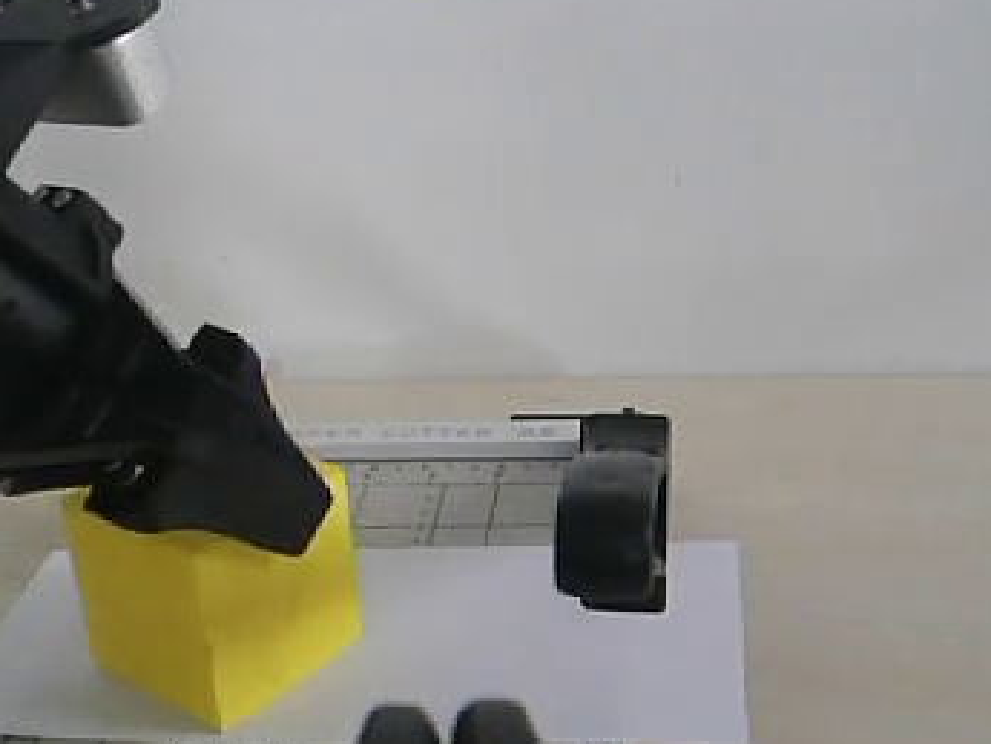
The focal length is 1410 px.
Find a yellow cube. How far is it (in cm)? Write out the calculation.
Pixel: (211, 621)
Edges: (88, 618), (356, 587)
Size in pixels = √((356 - 88)² + (618 - 587)²) = 270 px
Actual size ≈ 8.2 cm
Depth = focal length × actual size / size in pixels = 1410 × 8.2 / 270 = 42.8 cm
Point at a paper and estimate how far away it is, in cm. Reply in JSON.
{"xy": [466, 621], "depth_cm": 45.4}
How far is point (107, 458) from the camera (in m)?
0.356
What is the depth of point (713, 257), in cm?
67.3
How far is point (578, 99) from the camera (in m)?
0.646
